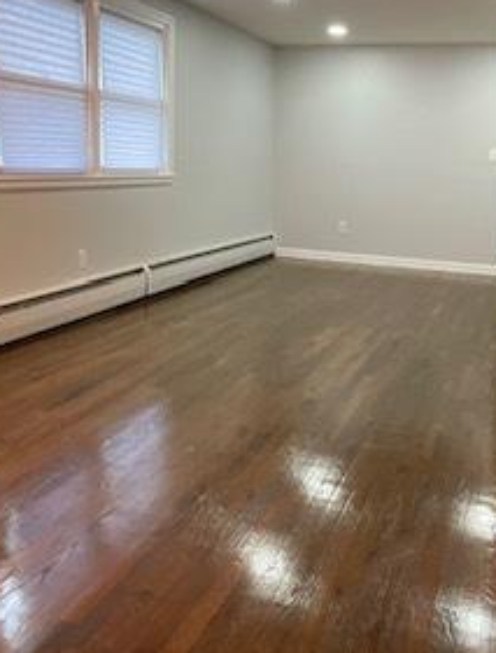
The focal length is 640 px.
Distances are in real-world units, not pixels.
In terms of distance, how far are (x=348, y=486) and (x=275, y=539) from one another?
42 cm

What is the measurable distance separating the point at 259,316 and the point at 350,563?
2992 mm

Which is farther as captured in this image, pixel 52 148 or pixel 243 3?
pixel 243 3

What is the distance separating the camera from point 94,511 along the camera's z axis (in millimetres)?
2333

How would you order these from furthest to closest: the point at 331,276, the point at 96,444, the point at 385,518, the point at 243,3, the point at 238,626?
the point at 331,276 > the point at 243,3 > the point at 96,444 > the point at 385,518 > the point at 238,626

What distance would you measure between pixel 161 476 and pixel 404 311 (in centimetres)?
298

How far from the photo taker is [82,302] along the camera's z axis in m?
4.66

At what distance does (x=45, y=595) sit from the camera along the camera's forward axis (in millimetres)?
1939

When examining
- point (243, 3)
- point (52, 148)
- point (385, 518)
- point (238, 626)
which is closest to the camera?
point (238, 626)

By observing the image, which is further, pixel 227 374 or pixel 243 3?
pixel 243 3

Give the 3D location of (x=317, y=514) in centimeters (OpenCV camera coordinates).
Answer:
(26, 62, 226)

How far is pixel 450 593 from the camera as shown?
6.03ft

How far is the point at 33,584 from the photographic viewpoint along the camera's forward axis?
1.99 meters

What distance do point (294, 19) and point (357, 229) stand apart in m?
2.39

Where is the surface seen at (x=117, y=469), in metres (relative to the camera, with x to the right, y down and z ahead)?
(-0.46, 0.52, 2.62)

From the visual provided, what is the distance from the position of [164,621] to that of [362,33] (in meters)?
5.69

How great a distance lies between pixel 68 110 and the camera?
14.4ft

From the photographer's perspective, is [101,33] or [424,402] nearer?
[424,402]

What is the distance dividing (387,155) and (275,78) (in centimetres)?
156

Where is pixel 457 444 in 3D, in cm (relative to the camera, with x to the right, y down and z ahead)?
(92, 50, 272)

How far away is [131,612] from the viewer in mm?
1855

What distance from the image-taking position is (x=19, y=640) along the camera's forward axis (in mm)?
1780

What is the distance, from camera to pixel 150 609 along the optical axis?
1.86 metres
